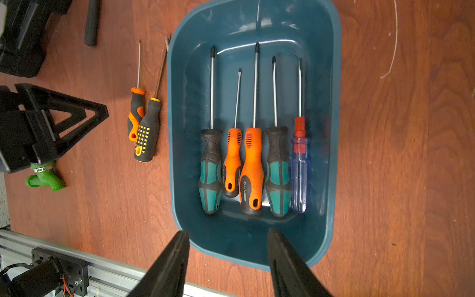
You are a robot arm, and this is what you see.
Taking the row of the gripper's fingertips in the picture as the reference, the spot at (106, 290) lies below it.
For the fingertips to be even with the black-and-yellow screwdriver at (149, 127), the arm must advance 17 centimetres.
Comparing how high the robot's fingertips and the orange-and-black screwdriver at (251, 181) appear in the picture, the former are lower.
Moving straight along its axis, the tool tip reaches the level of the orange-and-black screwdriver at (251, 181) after 10 centimetres.
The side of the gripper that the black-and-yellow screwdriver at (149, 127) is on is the left.
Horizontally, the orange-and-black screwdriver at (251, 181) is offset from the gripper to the right.
